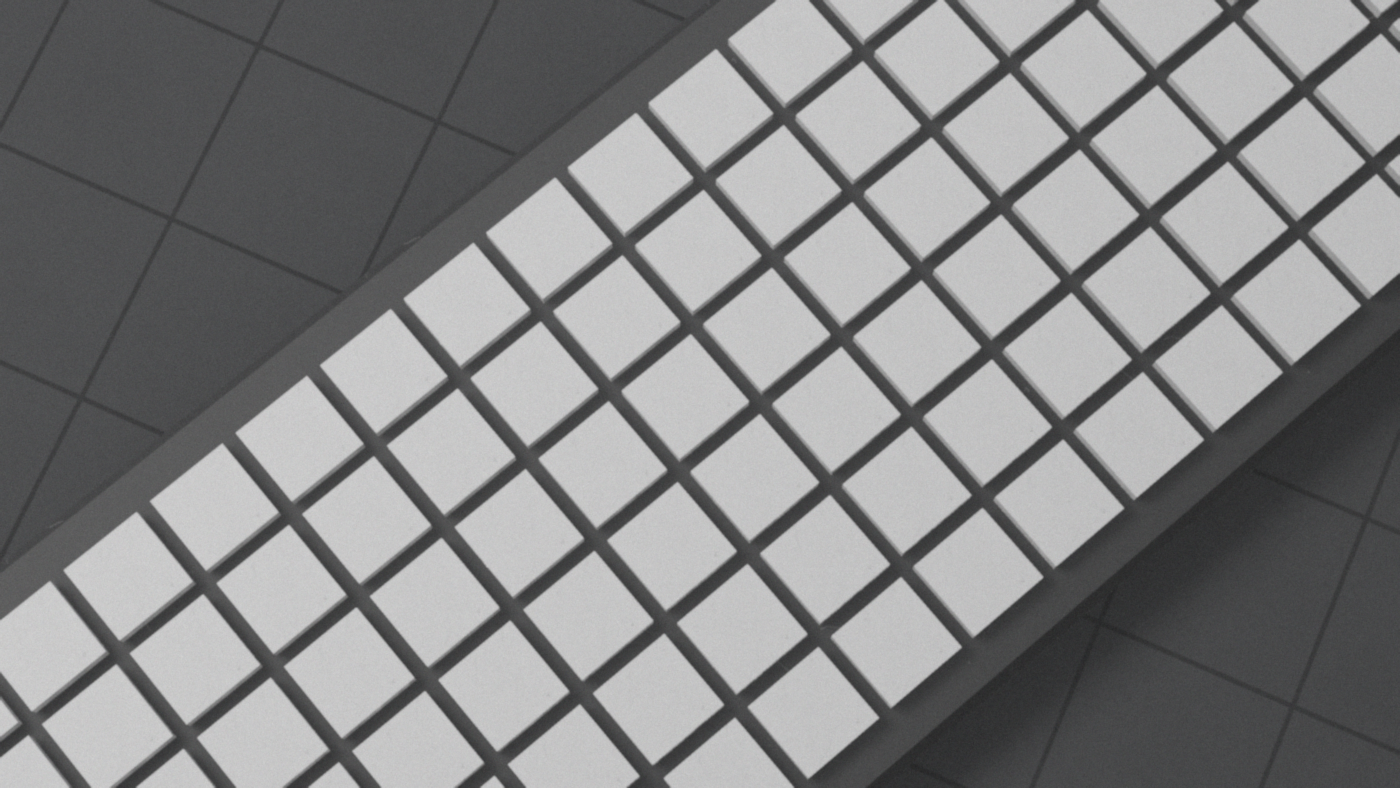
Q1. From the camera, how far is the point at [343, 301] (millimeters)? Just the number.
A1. 469

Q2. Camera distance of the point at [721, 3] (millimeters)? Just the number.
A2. 482

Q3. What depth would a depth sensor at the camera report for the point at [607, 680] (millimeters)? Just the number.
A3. 455

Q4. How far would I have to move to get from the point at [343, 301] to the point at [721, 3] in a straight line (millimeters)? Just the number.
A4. 89

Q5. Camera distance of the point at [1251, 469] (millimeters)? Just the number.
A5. 465

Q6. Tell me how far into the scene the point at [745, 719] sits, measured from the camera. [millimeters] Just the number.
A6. 453

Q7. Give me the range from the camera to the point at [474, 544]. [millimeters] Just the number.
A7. 457

